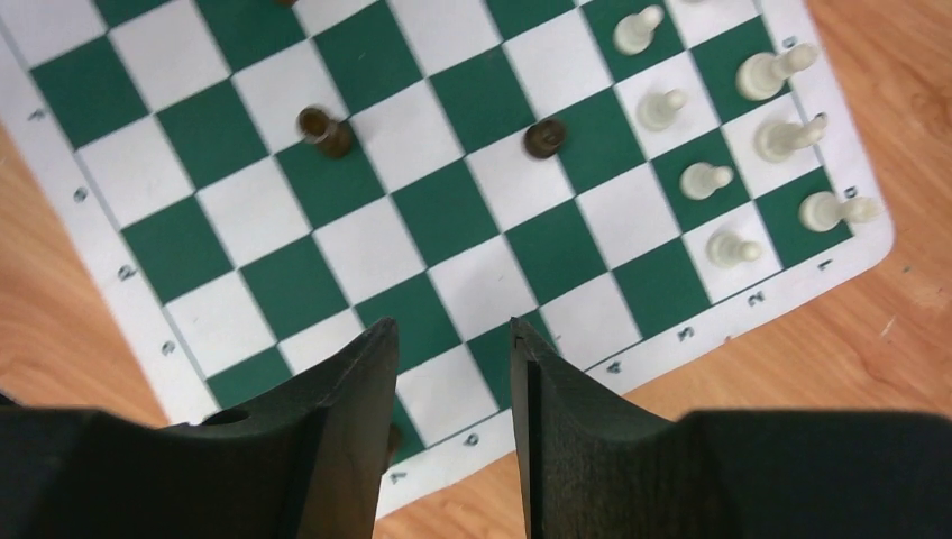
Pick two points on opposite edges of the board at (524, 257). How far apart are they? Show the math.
True size ~ 36.4 cm
Opposite edges: (81, 257), (881, 257)
Size in pixels = 881 - 81 = 800 px
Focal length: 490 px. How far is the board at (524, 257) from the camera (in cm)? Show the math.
Distance = focal length * true size / size in pixels = 490 * 36.4 / 800 = 22.3 cm
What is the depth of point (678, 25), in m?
0.212
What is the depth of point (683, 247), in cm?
22.1
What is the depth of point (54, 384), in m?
0.211
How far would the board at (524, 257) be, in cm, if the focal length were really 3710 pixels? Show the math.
Distance = focal length * true size / size in pixels = 3710 * 36.4 / 800 = 168.8 cm
